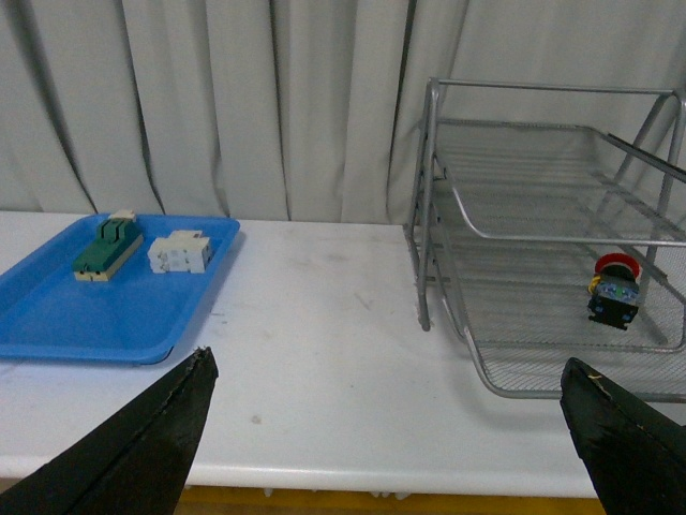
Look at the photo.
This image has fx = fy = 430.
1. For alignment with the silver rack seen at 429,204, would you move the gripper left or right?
Right.
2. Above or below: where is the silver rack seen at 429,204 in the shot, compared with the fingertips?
Above.
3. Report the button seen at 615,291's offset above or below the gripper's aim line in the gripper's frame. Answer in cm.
Down: 14.7 centimeters.
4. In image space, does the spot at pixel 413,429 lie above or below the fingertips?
Below.
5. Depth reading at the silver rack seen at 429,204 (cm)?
About 51.2 centimeters.
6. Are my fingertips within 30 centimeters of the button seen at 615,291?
Nope.
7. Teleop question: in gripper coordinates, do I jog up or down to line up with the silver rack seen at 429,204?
Down.
